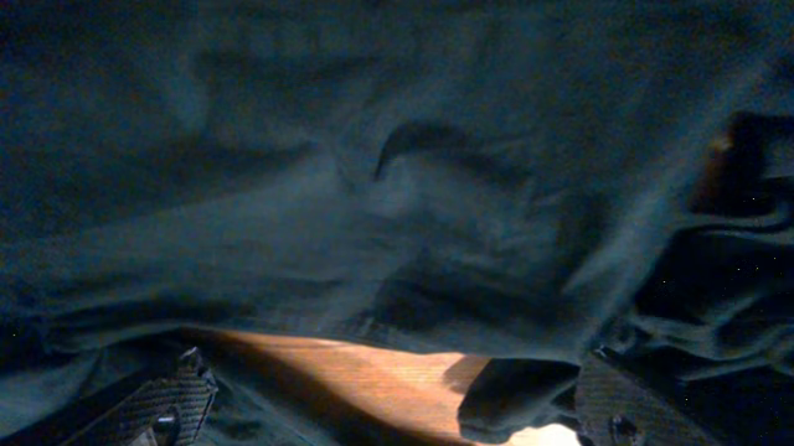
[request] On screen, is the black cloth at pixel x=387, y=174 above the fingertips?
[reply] yes
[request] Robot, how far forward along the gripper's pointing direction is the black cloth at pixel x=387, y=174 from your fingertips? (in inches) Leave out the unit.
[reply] 5.7
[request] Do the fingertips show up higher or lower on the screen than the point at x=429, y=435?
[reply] higher
